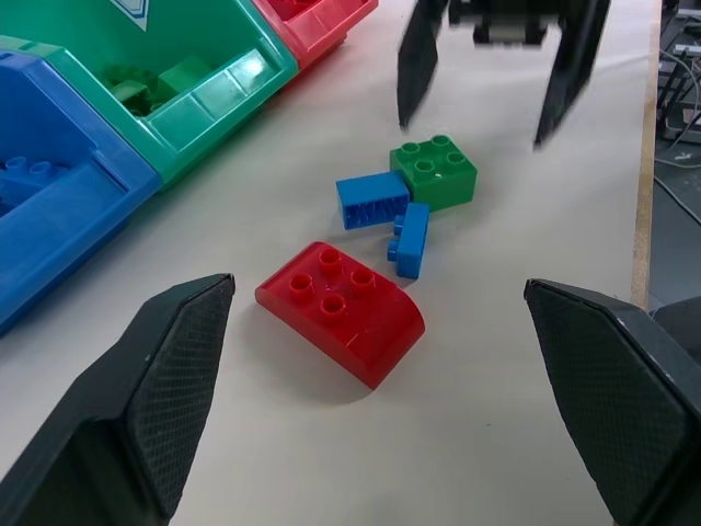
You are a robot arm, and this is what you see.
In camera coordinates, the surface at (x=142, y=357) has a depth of 6.4cm.
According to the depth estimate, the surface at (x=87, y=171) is 18.0cm from the camera.
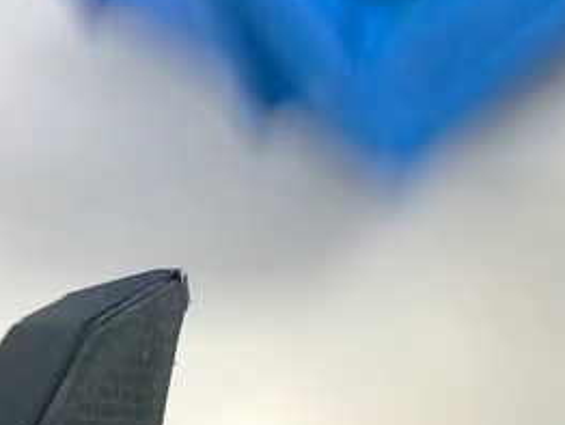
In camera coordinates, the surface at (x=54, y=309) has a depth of 8.5cm.
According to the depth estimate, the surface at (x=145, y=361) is 9.2cm from the camera.
